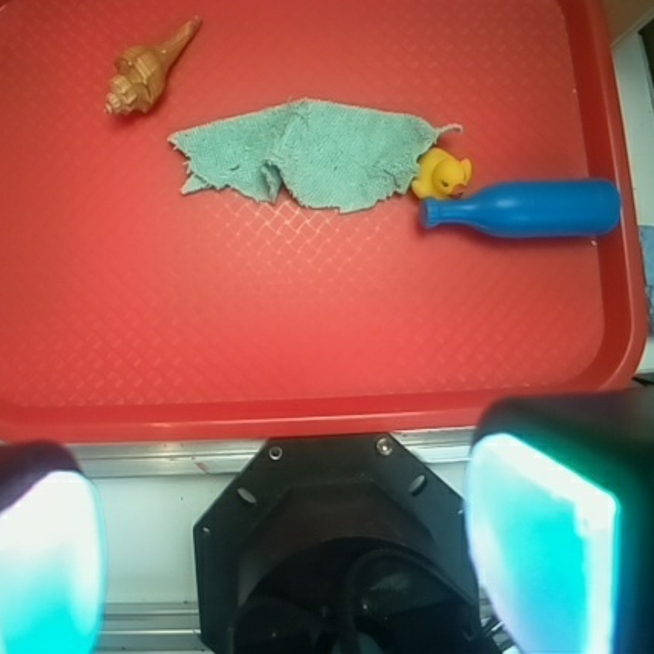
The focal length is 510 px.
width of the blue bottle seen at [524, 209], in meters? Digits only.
0.032
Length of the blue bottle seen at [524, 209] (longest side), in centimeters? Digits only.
11.8
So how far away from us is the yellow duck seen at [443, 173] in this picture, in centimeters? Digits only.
29.1
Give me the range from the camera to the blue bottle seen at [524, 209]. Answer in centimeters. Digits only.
28.2
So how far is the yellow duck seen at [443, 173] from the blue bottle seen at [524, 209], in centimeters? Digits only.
5.0
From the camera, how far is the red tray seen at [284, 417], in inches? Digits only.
11.0
